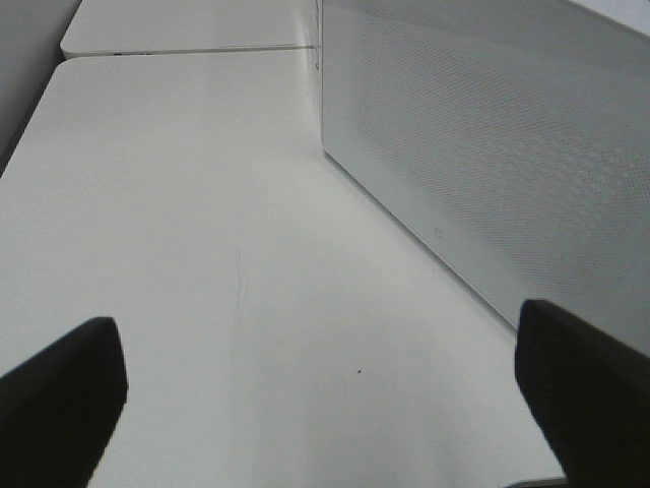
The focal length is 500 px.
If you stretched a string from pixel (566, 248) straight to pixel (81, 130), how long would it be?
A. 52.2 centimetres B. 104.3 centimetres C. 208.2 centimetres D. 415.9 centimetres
A
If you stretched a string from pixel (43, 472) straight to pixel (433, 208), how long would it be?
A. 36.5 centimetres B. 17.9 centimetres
A
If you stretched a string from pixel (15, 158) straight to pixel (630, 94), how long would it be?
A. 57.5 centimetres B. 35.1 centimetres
A
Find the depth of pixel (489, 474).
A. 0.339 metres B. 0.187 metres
A
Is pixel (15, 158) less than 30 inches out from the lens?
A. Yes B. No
A
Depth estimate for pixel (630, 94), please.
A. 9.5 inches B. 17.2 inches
A
